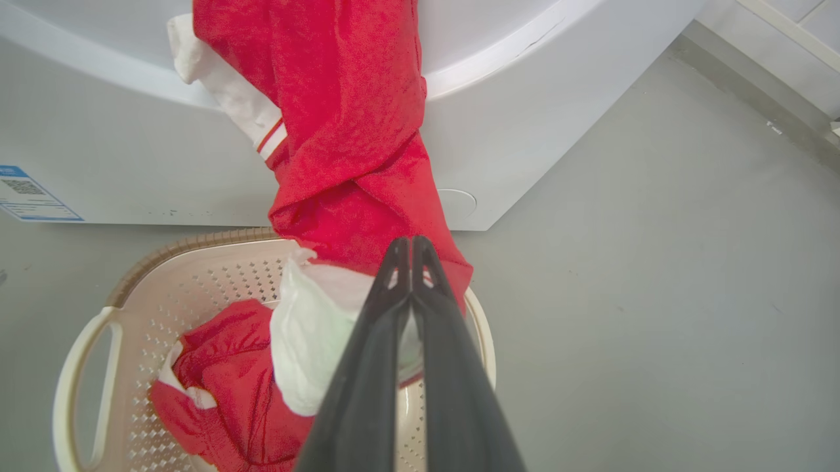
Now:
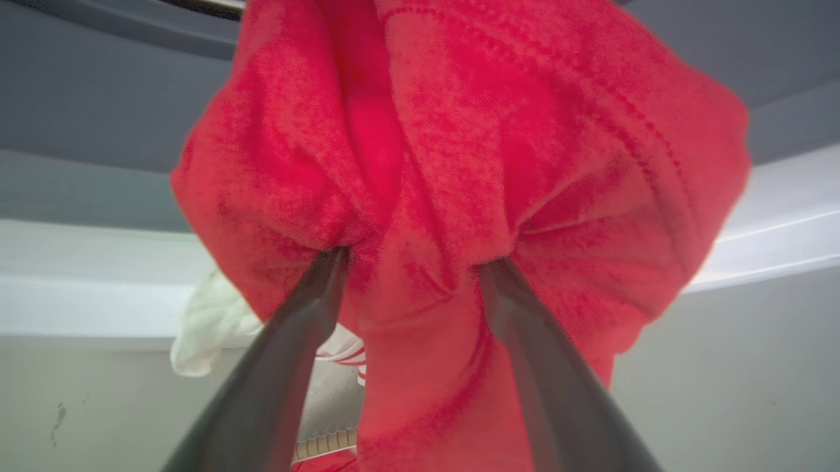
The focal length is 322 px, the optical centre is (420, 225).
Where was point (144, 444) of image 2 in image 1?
[71, 309]
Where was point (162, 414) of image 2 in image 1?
[91, 285]
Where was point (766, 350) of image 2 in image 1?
[609, 255]
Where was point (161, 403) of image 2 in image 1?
[92, 276]
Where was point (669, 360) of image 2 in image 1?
[532, 257]
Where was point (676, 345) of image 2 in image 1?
[538, 247]
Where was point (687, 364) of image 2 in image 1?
[546, 260]
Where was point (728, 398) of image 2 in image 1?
[578, 285]
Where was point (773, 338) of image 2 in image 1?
[615, 248]
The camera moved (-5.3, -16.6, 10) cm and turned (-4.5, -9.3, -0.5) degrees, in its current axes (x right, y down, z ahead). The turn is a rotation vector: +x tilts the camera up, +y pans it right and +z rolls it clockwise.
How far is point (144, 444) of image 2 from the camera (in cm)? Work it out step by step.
Match in image 1: (71, 309)
Lens distortion: too large to triangulate
Depth by eye ≈ 31.4 cm
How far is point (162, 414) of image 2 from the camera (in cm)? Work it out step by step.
Match in image 1: (91, 285)
Lens distortion: too large to triangulate
Depth by eye ≈ 32.7 cm
